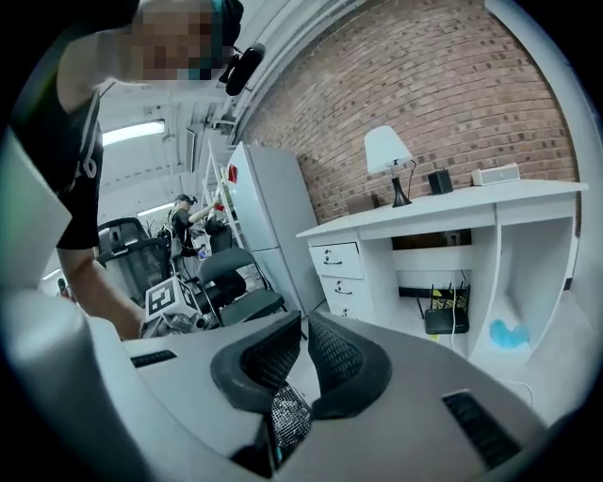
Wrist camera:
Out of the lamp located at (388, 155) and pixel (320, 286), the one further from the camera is pixel (320, 286).
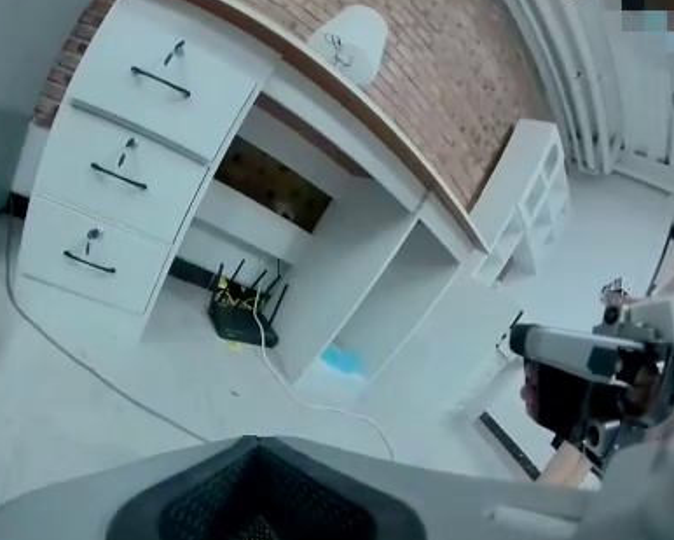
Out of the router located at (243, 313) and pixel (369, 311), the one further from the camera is pixel (369, 311).
